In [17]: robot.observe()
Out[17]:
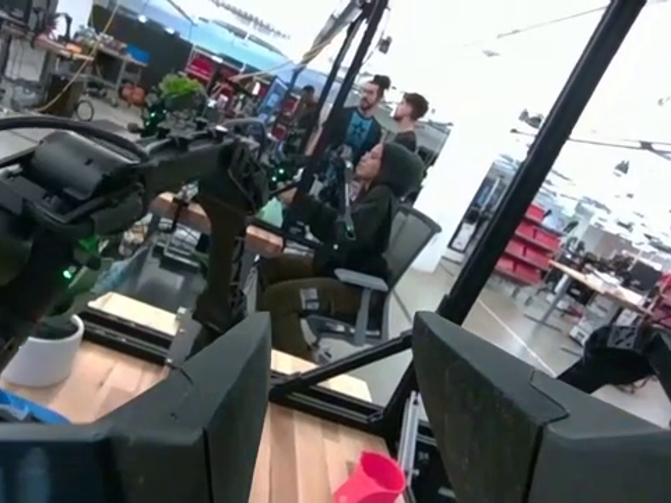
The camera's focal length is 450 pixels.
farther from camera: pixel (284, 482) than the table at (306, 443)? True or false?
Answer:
False
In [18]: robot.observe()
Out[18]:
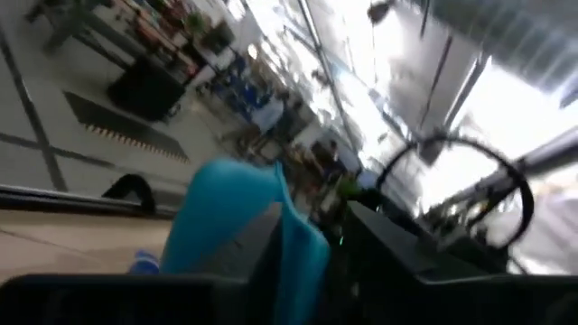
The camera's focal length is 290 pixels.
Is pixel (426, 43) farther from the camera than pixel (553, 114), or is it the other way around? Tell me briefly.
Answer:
Pixel (426, 43) sits farther back.
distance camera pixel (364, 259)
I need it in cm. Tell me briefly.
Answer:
About 9cm from the camera.
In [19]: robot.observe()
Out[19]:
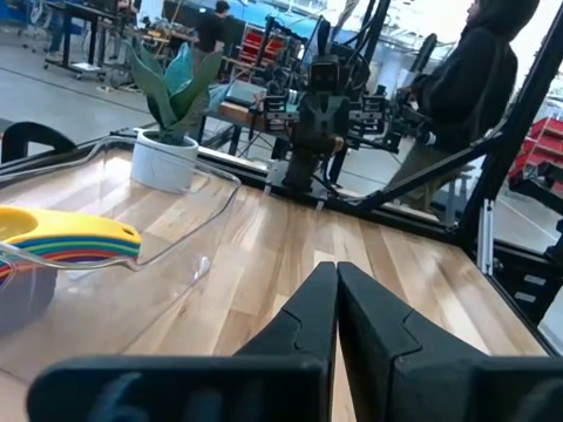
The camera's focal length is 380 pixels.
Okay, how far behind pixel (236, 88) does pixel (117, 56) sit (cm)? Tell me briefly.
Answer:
284cm behind.
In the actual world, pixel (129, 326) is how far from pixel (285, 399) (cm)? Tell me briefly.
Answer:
It comes to 34cm.
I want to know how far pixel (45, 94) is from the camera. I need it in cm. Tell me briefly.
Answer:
395cm or so.
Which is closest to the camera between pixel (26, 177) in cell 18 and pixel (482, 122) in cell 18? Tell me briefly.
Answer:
The closer one is pixel (26, 177) in cell 18.
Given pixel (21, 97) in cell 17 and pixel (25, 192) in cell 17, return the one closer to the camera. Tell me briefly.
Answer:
Closer: pixel (25, 192) in cell 17
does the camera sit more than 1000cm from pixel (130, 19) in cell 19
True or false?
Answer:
False
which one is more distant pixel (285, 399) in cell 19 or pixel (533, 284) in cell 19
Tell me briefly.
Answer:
Looks like pixel (533, 284) in cell 19.
